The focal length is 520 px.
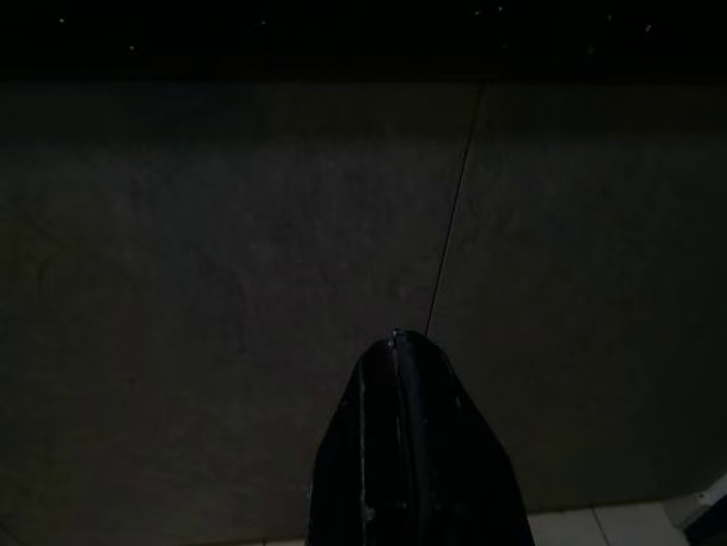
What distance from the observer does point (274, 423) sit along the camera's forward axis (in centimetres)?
52.2

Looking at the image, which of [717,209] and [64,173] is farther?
[717,209]

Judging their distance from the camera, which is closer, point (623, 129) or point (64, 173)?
point (64, 173)

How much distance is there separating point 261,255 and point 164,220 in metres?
0.07

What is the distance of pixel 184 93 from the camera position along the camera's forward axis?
0.953 ft

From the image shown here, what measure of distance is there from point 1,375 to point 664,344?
61.8 centimetres

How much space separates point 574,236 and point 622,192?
1.84 inches

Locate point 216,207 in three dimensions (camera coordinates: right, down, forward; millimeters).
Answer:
(-99, -43, 346)

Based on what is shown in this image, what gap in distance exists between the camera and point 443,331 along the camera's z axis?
1.537ft

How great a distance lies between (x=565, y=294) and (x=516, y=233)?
9.5cm

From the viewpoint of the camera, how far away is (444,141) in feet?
1.11

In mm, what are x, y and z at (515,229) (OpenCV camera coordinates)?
(115, -33, 401)

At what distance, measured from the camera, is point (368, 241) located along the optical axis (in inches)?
15.20

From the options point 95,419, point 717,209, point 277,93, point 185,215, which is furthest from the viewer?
point 95,419

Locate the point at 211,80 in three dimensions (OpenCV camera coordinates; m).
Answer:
(-0.085, -0.107, 0.288)

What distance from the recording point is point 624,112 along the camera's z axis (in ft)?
1.14

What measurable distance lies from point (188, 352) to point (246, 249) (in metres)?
0.12

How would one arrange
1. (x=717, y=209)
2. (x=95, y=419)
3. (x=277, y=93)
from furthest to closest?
(x=95, y=419) → (x=717, y=209) → (x=277, y=93)

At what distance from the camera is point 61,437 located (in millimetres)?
488

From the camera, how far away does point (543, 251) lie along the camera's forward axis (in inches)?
16.59

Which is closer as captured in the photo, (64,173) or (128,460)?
(64,173)

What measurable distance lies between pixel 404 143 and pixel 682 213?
0.796 ft

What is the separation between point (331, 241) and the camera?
0.38 metres
